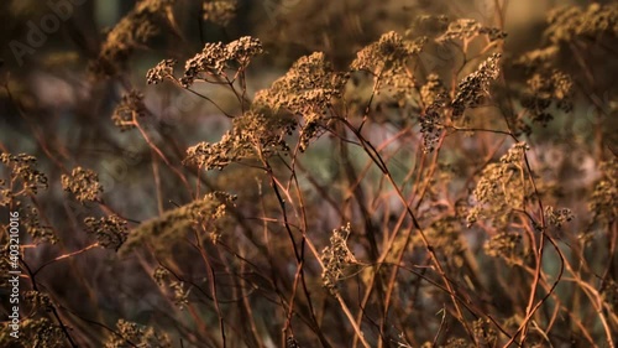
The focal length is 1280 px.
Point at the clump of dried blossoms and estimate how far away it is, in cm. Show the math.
Pixel: (182, 222)
Edges: (121, 249), (235, 198)
Size in the image = sqrt((235 - 121)**2 + (249 - 198)**2) = 125 px
Actual size ~ 7.5 cm
Depth = focal length * actual size / size in the image = 1280 * 7.5 / 125 = 76.8 cm
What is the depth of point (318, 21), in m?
1.025
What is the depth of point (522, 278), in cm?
102.3
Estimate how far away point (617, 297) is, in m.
0.908
